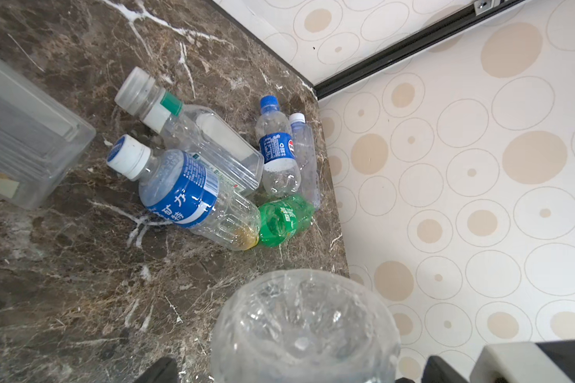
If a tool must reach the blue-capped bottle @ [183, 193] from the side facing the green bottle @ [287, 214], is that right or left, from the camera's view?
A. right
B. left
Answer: A
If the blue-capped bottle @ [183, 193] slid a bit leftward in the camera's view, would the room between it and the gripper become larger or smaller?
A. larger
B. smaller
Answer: A
